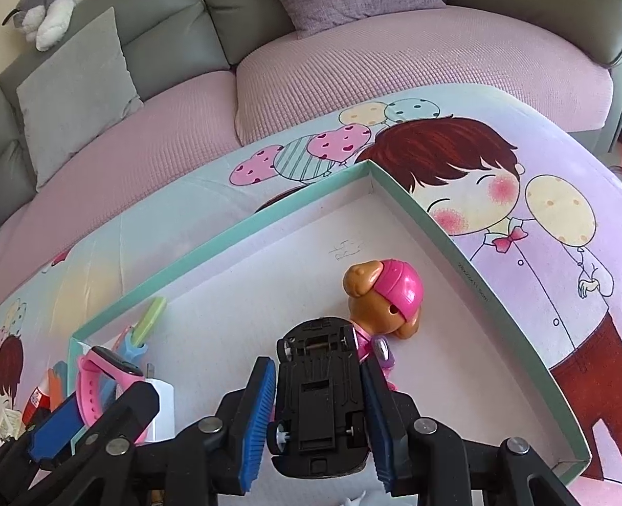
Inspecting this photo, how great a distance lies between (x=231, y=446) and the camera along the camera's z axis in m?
0.07

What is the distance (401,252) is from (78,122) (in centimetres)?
83.4

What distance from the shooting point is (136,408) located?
110mm

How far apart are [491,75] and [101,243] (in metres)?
0.58

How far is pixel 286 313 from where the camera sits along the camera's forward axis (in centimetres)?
19.4

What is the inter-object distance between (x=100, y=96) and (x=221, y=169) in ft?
1.96

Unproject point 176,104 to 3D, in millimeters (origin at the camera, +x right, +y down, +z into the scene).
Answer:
(-281, -319, 571)

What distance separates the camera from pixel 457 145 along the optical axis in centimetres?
23.7

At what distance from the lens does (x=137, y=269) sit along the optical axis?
268 mm

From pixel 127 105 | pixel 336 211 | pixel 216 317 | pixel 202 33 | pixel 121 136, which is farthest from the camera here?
pixel 202 33

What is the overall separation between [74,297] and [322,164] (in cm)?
30.4

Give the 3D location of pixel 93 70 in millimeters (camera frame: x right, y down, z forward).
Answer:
(-555, -488, 567)

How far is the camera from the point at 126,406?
0.10 meters

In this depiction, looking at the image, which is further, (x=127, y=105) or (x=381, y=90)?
(x=127, y=105)

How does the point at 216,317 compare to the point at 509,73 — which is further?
the point at 509,73

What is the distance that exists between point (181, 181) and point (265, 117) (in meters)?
0.16

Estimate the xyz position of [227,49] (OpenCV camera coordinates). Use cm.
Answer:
(-23.1, -57.5, 72.7)

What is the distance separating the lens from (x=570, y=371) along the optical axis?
117 millimetres

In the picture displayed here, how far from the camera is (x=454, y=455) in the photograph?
5.8 centimetres

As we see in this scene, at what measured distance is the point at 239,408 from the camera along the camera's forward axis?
81mm

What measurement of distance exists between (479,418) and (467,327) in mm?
51

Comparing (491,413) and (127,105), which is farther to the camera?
(127,105)

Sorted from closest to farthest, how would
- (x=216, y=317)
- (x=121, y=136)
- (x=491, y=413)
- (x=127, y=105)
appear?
(x=491, y=413), (x=216, y=317), (x=121, y=136), (x=127, y=105)
